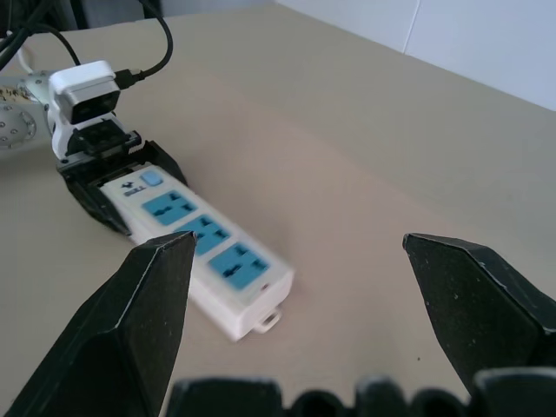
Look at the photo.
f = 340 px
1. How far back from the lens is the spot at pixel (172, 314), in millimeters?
It's roughly 81 mm from the lens.
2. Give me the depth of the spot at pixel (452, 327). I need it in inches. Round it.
3 in or so.
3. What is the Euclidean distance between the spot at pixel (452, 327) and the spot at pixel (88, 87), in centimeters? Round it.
My estimate is 29 cm.
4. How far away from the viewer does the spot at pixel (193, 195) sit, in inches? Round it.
Somewhere near 12 in.
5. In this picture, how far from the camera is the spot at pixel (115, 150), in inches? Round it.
Looks like 12 in.
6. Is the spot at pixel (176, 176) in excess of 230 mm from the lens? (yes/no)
Yes
